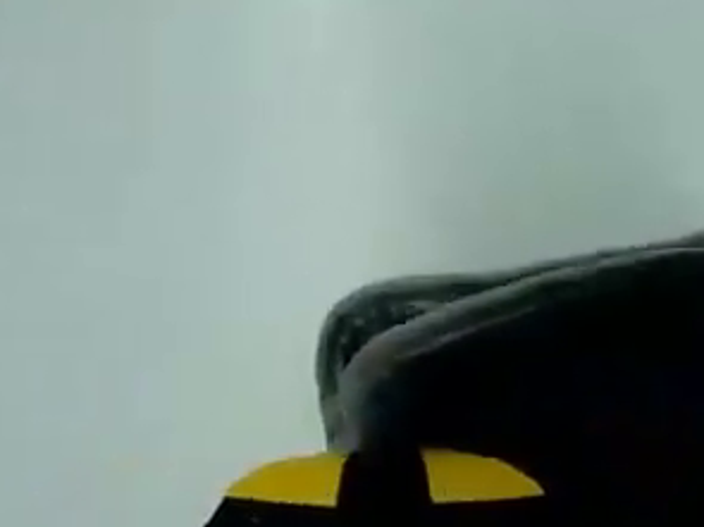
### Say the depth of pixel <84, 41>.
Roughly 23.6 cm

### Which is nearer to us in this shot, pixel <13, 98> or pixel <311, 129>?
Pixel <311, 129>

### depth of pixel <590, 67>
Roughly 17.0 cm

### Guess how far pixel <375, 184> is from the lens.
Roughly 17.0 cm

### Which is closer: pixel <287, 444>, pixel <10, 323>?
Pixel <287, 444>

